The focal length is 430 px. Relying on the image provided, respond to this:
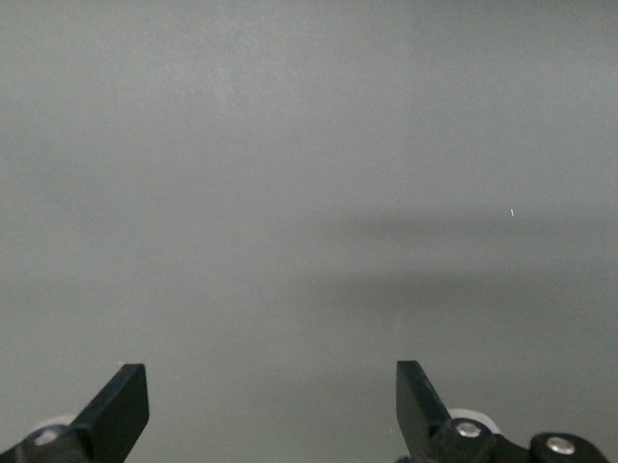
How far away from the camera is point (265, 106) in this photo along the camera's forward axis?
49.3 centimetres

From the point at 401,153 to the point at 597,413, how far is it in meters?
0.436

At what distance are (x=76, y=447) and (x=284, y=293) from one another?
449 mm

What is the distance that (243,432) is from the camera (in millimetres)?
603

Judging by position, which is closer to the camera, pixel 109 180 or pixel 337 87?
pixel 337 87

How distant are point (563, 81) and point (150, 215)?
1.655ft

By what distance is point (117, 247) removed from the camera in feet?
1.787

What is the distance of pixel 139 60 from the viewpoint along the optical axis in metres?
0.487

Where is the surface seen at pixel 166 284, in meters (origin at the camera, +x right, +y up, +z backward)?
(-0.187, -0.070, -0.554)

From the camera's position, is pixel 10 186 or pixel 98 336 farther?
pixel 98 336

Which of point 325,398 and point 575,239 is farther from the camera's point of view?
point 325,398

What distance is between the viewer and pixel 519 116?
1.585ft

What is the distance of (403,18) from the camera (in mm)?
464

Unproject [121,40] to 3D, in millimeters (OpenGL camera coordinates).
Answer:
(-215, 221, -483)

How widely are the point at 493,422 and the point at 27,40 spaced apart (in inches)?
29.87

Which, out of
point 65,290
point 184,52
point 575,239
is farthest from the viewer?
point 65,290

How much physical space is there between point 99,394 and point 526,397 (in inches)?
23.18

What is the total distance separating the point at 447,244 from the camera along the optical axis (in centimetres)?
52.3

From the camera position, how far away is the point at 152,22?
477mm

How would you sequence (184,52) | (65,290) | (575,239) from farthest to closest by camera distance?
(65,290), (575,239), (184,52)

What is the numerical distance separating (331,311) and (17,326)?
435mm

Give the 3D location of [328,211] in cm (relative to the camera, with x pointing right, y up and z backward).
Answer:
(2.3, 2.5, -52.0)

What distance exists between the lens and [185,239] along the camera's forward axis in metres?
0.538
